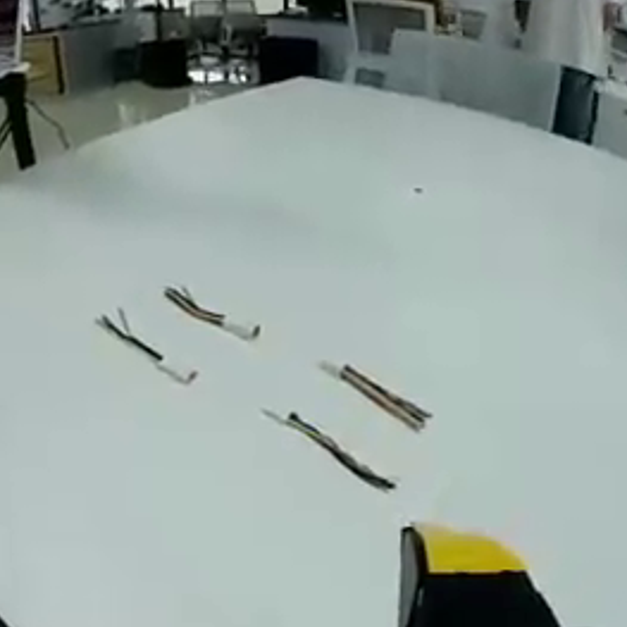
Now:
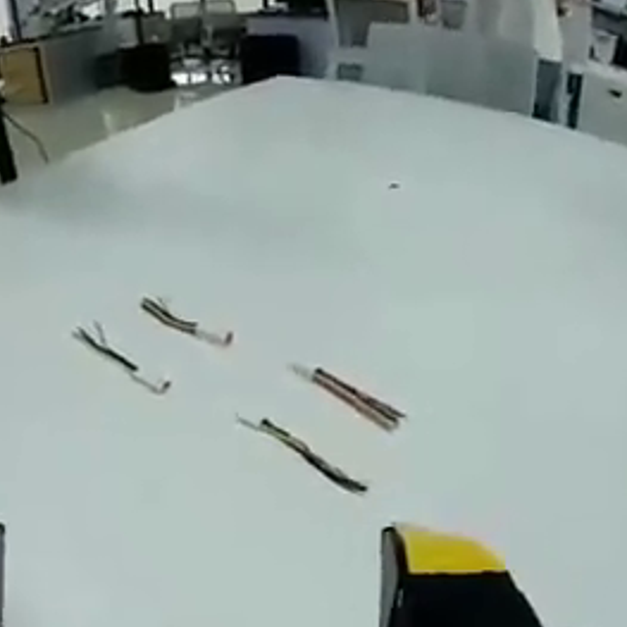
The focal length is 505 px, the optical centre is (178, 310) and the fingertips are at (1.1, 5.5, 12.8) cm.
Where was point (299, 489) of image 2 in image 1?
[322, 485]
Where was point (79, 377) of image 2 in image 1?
[101, 365]
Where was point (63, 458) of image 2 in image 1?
[82, 445]
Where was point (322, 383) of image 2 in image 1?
[350, 380]
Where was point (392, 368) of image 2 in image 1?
[417, 368]
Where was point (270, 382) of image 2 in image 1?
[298, 377]
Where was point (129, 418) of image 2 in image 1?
[151, 407]
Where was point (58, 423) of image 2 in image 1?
[78, 409]
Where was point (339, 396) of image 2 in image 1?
[368, 395]
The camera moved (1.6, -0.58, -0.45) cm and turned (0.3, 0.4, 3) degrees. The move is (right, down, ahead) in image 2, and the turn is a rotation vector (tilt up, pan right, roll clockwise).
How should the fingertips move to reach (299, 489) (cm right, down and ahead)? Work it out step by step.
Match in image 1: (322, 485)
Lens distortion: too large to triangulate
Estimated depth ≈ 25.7 cm
Right of the camera ≈ 6.6 cm
Down from the camera ≈ 9.8 cm
From the fingertips = (right, down, depth) - fingertips = (6.6, 9.8, 25.7) - (1.1, 5.5, 12.8) = (5.5, 4.3, 12.9) cm
Would closing now pinch that exact spot? no
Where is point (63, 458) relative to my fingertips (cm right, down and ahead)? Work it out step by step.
Match in image 1: (82, 445)
Lens distortion: too large to triangulate
Estimated depth ≈ 29.2 cm
Right of the camera ≈ -7.0 cm
Down from the camera ≈ 9.0 cm
From the fingertips = (right, down, depth) - fingertips = (-7.0, 9.0, 29.2) - (1.1, 5.5, 12.8) = (-8.1, 3.5, 16.4) cm
Would closing now pinch that exact spot? no
